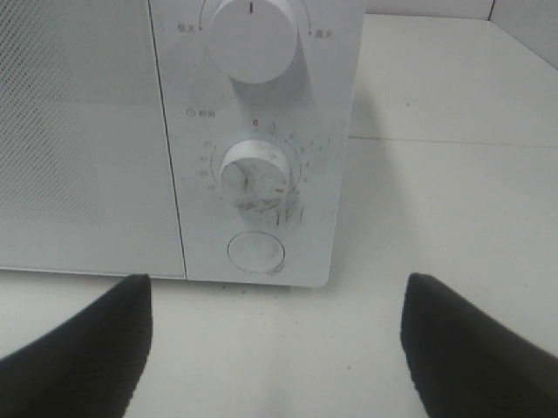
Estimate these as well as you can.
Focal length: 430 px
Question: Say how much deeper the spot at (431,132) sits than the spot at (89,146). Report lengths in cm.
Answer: 27.9 centimetres

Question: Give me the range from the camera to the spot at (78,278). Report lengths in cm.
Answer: 31.0 centimetres

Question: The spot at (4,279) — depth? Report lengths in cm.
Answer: 30.7 centimetres

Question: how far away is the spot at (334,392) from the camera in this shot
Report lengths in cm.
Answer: 24.6 centimetres

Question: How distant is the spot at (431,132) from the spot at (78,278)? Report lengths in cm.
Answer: 40.1 centimetres

